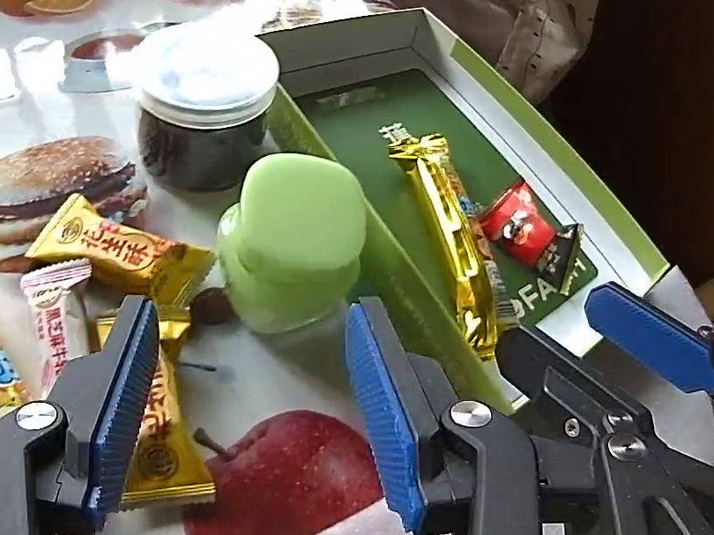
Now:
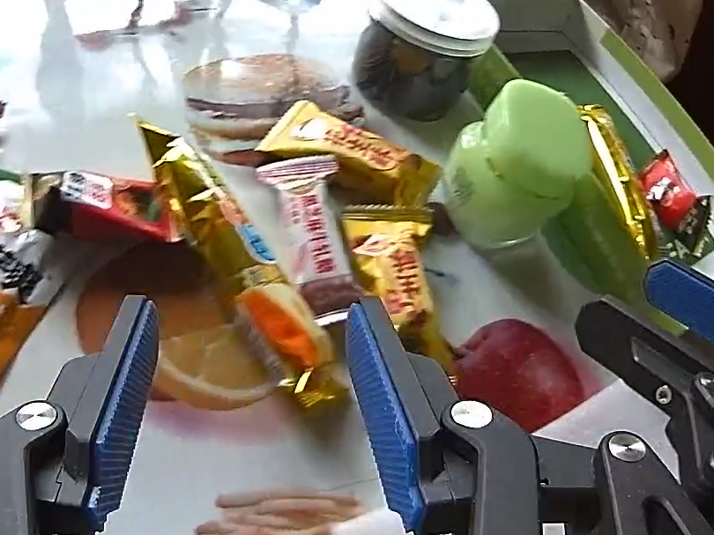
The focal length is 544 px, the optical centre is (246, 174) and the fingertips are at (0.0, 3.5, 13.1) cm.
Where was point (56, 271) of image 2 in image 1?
out of view
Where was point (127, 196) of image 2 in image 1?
out of view
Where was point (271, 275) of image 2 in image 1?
[3, 399]
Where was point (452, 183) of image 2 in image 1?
[222, 270]
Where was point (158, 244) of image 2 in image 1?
out of view
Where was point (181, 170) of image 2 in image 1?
out of view
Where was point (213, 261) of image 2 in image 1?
out of view
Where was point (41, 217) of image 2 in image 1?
out of view
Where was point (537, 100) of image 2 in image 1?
[288, 181]
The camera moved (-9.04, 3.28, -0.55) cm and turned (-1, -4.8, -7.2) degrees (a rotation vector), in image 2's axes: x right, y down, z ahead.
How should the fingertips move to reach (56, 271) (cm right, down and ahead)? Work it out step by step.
Match in image 1: out of view, so can't triangulate
Depth ≈ 19.6 cm
Right of the camera ≈ -7.2 cm
Down from the camera ≈ 3.7 cm
From the fingertips = (right, down, depth) - fingertips = (-7.2, 3.7, 19.6) - (0.0, 3.5, 13.1) = (-7.2, 0.2, 6.5) cm
Would the fingertips close on that exact spot? no
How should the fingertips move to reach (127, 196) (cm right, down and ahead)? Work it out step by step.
Match in image 1: out of view, so can't triangulate
Depth ≈ 21.3 cm
Right of the camera = (x - centre x) × depth / focal length = (127 - 246) × 21.3 / 544 = -4.7 cm
Down from the camera = (y - centre y) × depth / focal length = (196 - 174) × 21.3 / 544 = 0.9 cm
From the fingertips = (right, down, depth) - fingertips = (-4.7, 0.9, 21.3) - (0.0, 3.5, 13.1) = (-4.7, -2.6, 8.2) cm
Would the fingertips close on that exact spot? no
